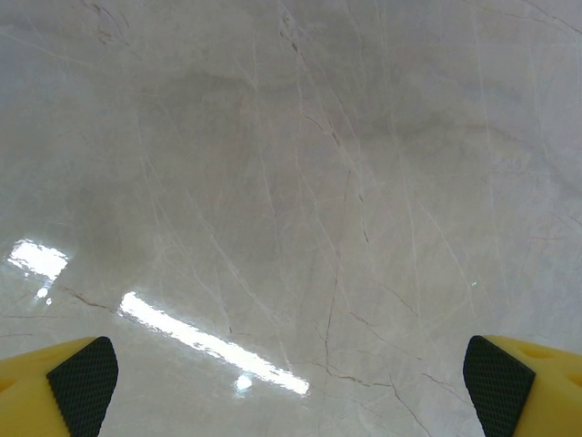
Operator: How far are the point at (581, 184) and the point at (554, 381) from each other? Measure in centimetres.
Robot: around 12.9 cm
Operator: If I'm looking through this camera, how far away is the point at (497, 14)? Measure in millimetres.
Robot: around 125 mm
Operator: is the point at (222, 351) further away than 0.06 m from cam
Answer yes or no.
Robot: yes
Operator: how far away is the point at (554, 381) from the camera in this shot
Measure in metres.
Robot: around 0.066 m
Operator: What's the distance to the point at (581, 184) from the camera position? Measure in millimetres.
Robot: around 156 mm
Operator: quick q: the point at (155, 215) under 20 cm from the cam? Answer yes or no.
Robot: yes
